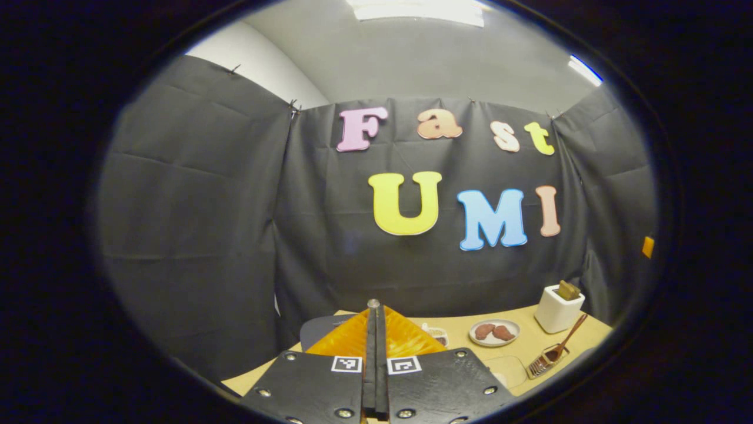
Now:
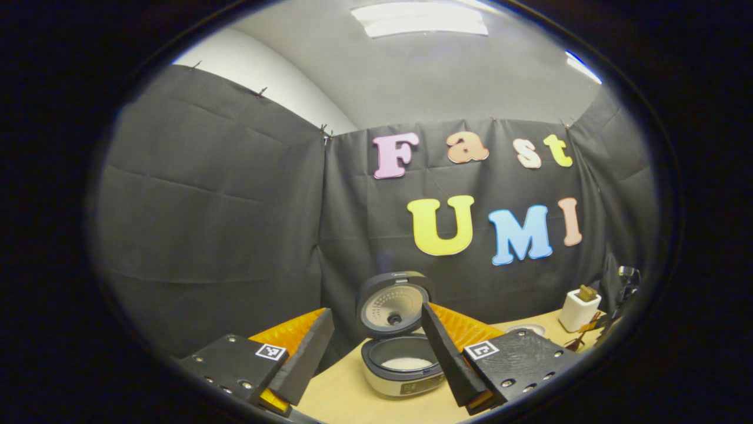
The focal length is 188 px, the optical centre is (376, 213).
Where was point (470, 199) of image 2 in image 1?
[438, 176]
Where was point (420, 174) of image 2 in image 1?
[385, 147]
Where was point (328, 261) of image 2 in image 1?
[283, 239]
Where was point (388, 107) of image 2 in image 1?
[366, 87]
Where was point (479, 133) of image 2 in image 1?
[454, 112]
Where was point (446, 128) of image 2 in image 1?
[419, 104]
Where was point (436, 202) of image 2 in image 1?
[400, 177]
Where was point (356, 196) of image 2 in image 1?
[316, 170]
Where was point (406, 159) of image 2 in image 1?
[372, 132]
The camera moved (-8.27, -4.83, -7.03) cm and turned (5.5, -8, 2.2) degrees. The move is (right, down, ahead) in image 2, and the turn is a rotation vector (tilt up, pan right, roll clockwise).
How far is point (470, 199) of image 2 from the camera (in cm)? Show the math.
In image 1: (438, 176)
Lens distortion: too large to triangulate
Depth ≈ 86.8 cm
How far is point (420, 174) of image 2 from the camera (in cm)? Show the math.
In image 1: (385, 147)
Lens distortion: too large to triangulate
Depth ≈ 101.0 cm
